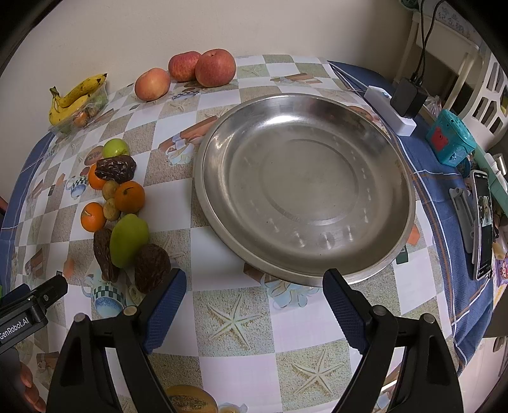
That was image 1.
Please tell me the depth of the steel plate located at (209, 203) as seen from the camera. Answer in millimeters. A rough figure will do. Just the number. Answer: 157
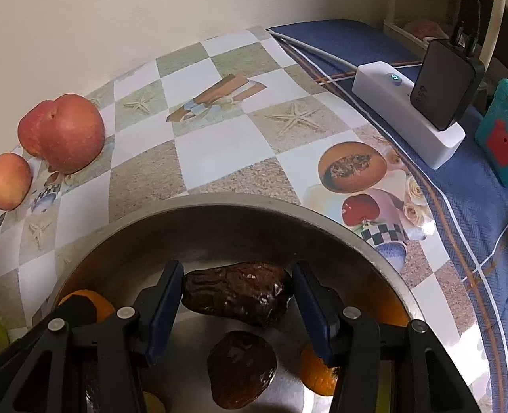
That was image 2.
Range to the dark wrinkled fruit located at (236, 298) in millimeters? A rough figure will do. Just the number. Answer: 105
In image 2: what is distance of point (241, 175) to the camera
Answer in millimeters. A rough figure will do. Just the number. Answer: 161
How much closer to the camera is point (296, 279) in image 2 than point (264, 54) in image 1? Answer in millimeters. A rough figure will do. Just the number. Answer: 231
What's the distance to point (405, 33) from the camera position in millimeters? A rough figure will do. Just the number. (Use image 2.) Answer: 277
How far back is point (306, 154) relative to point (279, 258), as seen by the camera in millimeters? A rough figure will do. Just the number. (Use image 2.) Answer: 29
